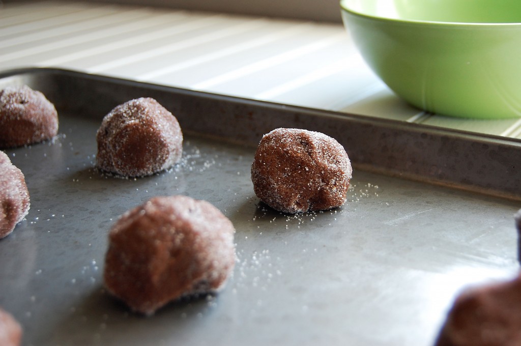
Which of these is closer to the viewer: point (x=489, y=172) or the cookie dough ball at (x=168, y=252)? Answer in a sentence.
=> That's the cookie dough ball at (x=168, y=252).
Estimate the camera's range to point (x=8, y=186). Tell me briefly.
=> About 31.7 cm.
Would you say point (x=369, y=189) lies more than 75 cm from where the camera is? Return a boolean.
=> false
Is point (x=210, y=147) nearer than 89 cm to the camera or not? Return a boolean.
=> true
